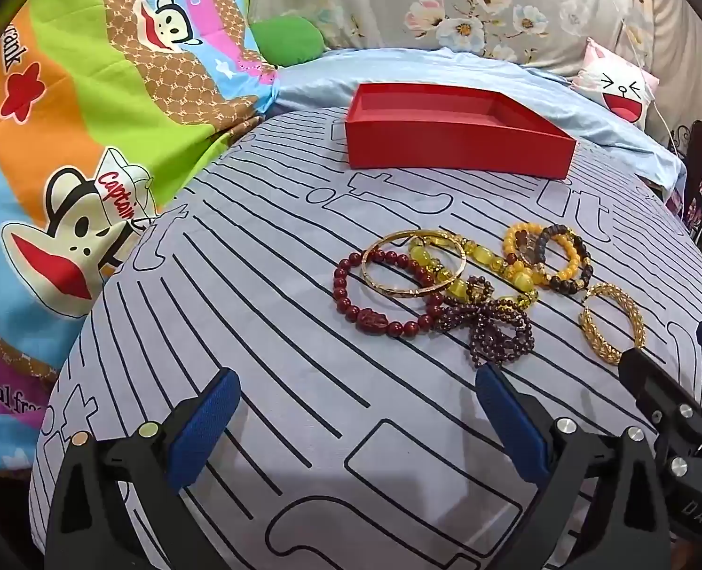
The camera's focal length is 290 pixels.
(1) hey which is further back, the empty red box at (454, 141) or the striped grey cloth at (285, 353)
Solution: empty red box
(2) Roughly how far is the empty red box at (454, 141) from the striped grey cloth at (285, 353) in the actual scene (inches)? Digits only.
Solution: 8.9
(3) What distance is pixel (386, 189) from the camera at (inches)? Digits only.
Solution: 9.3
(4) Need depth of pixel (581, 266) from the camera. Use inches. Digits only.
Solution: 6.4
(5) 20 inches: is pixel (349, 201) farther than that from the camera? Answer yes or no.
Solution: No
